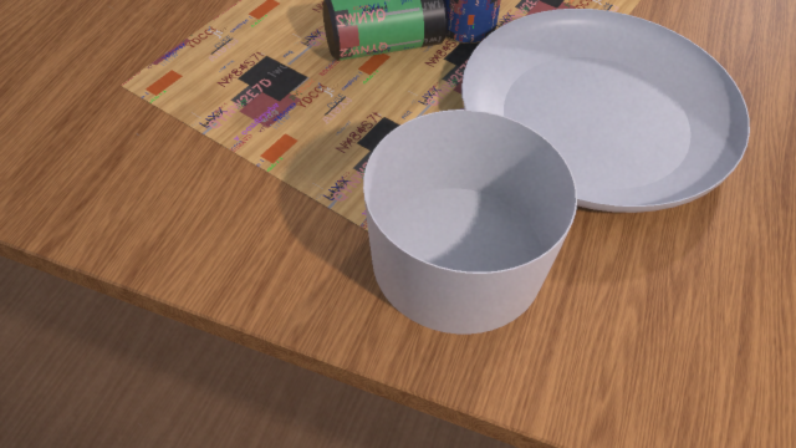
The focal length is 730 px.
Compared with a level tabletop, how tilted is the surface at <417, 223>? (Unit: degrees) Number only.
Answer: 0
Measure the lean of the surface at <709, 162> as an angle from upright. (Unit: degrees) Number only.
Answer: 69
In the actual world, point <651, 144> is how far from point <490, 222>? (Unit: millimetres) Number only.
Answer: 196
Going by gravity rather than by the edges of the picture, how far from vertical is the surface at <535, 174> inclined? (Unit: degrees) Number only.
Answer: 4
